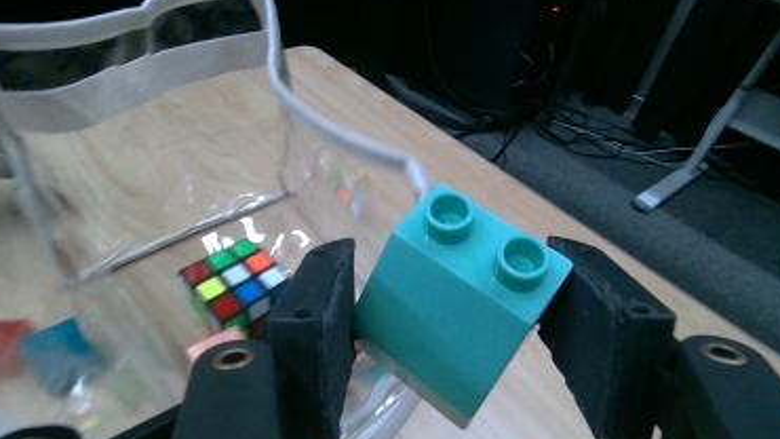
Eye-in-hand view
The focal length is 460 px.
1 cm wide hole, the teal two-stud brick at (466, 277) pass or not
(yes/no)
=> No.
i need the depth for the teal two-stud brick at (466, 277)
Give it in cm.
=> 7.5 cm from the camera.
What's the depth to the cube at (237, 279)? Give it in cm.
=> The camera is 31.1 cm from the cube at (237, 279).
